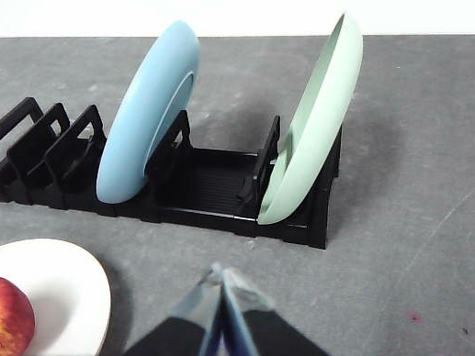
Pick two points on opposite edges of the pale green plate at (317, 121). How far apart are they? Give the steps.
Real span ~ 16.6 cm
Opposite edges: (274, 222), (356, 26)
Apparent span = sqrt((356 - 274)**2 + (222 - 26)**2) = 212 px
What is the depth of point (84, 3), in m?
0.823
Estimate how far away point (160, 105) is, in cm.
34.9
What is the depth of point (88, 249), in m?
0.440
